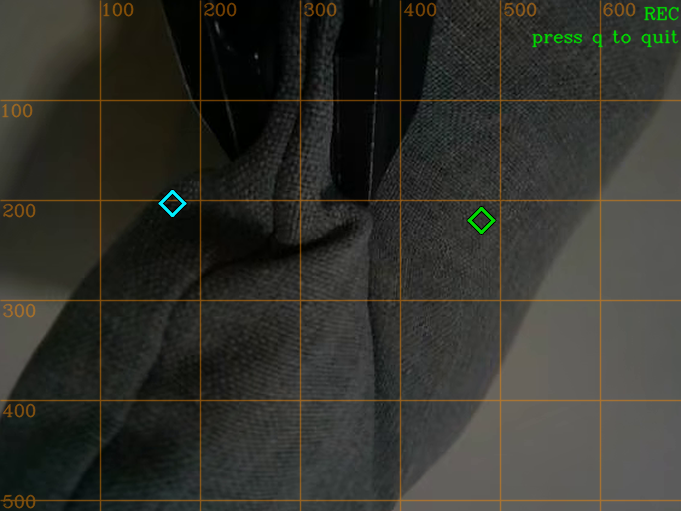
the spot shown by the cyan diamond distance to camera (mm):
82
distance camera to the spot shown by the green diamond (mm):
117
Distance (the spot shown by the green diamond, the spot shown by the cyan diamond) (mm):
71
